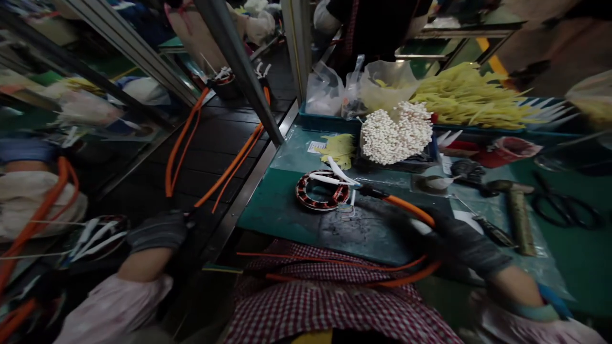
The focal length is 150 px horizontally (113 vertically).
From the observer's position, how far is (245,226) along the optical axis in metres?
0.387

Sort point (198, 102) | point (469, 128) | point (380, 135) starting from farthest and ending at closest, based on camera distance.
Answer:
point (198, 102), point (469, 128), point (380, 135)

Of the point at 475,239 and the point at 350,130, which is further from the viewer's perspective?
the point at 350,130

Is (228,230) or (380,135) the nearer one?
(380,135)

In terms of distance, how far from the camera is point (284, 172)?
0.449 meters

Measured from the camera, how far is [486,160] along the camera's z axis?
1.336ft

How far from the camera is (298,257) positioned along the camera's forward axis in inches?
15.10

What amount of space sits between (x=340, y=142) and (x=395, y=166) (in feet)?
0.608

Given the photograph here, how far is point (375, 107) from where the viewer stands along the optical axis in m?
0.398

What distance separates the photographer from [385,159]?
32.8 cm

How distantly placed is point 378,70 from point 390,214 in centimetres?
52.0

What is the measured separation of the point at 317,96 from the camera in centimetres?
49.3

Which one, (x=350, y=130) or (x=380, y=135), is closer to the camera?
(x=380, y=135)

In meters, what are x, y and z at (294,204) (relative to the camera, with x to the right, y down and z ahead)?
(-0.024, 0.114, 0.402)

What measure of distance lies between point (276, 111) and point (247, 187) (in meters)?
0.424

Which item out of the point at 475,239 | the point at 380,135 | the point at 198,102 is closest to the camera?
the point at 475,239

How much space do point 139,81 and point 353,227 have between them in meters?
1.012

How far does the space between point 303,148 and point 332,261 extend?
0.438m

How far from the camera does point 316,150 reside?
1.600 feet

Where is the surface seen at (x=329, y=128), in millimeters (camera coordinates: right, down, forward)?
(87, -201, 511)

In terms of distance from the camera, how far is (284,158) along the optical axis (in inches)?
18.75

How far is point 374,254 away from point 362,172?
261mm

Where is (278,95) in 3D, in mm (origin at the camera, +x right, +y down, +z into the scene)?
(-115, -463, 679)
